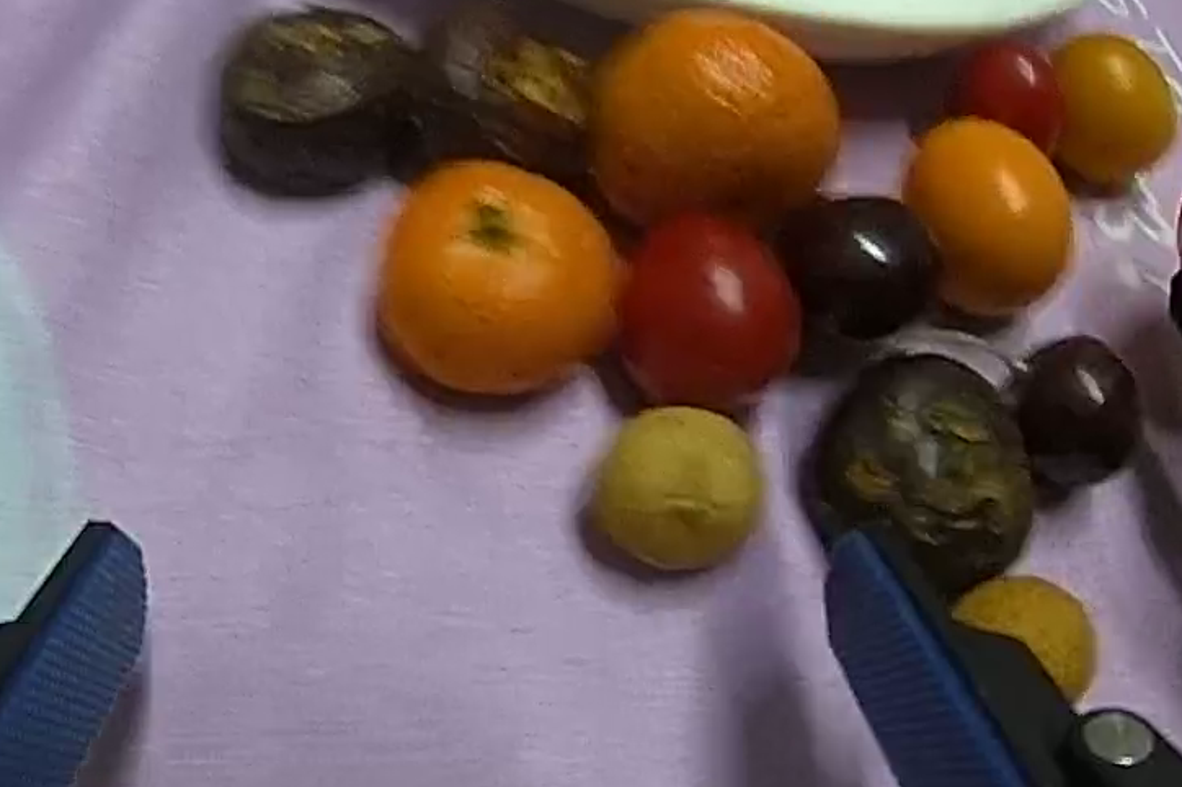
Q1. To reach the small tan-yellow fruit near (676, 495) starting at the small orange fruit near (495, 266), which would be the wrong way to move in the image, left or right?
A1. left

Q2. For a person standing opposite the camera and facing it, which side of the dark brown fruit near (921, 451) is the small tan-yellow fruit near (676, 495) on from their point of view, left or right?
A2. right

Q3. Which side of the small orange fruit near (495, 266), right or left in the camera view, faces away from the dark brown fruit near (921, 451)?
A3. left

